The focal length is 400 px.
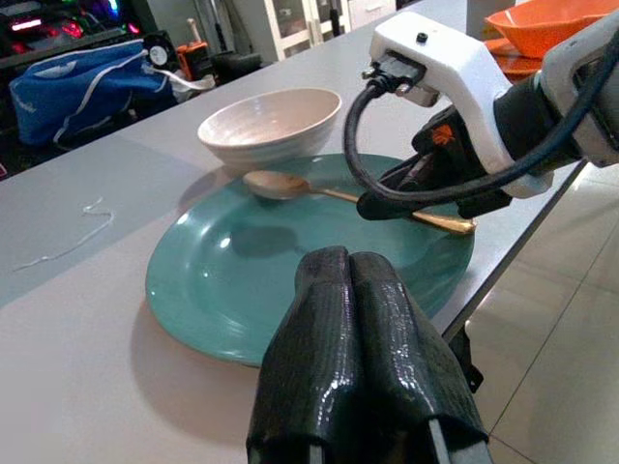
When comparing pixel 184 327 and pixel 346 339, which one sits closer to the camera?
pixel 346 339

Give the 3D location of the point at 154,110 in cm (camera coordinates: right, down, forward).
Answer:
(-33.4, -25.4, 82.4)

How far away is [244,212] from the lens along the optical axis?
13.39 inches

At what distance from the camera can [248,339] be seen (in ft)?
0.73

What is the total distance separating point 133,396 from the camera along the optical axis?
8.89 inches

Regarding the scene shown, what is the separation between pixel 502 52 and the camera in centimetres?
57.0

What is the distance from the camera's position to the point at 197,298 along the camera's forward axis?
0.26 m

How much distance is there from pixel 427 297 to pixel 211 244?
0.17 meters

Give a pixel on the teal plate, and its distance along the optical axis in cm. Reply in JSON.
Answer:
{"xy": [221, 280], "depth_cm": 28.4}

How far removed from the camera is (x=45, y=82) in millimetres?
705

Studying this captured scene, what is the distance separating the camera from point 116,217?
1.367ft

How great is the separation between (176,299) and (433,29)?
20.8 centimetres

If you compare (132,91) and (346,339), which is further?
(132,91)

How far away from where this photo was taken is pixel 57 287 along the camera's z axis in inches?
13.17

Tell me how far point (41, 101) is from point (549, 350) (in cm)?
115.0

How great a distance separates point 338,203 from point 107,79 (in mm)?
619

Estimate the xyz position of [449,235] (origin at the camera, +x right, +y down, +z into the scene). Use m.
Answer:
(0.090, 0.002, 0.261)

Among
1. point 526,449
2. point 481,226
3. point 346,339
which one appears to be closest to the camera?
point 346,339
